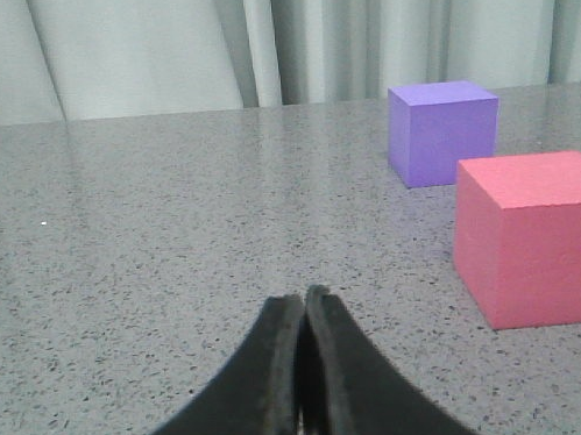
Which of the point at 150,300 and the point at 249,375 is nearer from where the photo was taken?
the point at 249,375

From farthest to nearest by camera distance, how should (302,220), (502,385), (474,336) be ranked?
(302,220)
(474,336)
(502,385)

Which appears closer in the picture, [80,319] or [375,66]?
[80,319]

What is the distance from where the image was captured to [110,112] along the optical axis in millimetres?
638

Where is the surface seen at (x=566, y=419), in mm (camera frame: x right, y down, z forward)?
(97, 71, 202)

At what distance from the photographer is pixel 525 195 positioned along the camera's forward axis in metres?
0.23

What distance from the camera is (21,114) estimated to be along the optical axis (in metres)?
0.62

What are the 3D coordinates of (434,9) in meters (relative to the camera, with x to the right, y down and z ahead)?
(0.162, -0.233, 0.633)

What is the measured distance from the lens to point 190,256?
331 millimetres

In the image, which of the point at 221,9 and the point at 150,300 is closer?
the point at 150,300

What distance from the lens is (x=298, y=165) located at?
45.9 cm

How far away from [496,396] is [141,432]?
13.1 centimetres

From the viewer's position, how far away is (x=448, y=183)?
40.1cm

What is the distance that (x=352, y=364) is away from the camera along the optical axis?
8.8cm

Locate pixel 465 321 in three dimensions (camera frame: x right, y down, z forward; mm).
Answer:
(78, 47, 257)

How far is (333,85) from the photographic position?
64.6cm

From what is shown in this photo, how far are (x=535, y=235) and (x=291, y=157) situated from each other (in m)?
0.27

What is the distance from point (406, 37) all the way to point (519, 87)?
0.477 ft

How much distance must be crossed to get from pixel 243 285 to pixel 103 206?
6.33 inches

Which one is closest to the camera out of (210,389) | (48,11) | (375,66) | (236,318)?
(210,389)

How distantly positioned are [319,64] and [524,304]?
0.44 meters

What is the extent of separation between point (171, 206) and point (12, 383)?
17.8 centimetres

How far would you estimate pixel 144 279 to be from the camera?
0.31 metres
